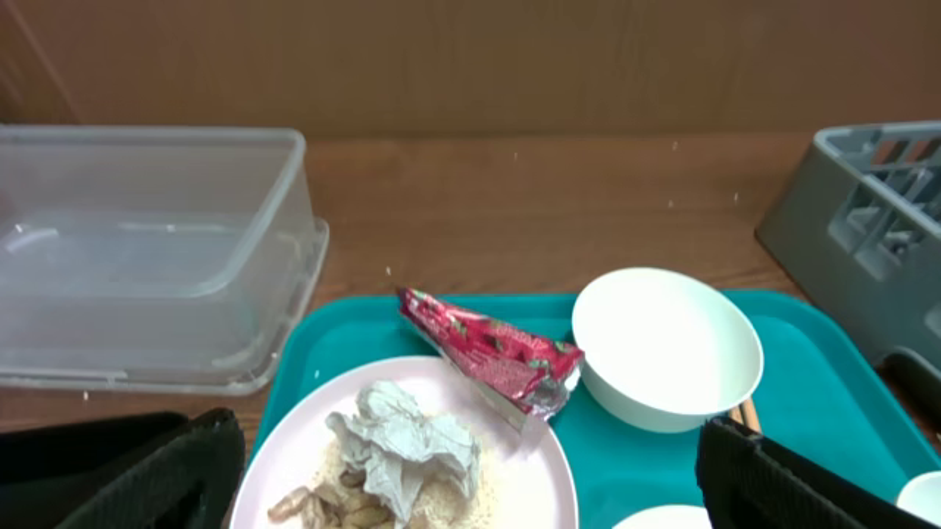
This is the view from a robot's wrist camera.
Judging by the wrist camera, the tool tip reaches alignment with the white plate located at x=537, y=504 by moving down.
The white plate located at x=537, y=504 has a depth from the camera of 10.6 in.
Measured sideways from the fingers, the position of the teal tray located at x=834, y=418 is 9.5 in to the right.
In the left-right direction, the white plate located at x=537, y=504 is displaced from the claw by 1.5 in to the right.
The arm's lateral step to align the jaws with the red wrapper located at x=524, y=365 is 1.2 in to the right.
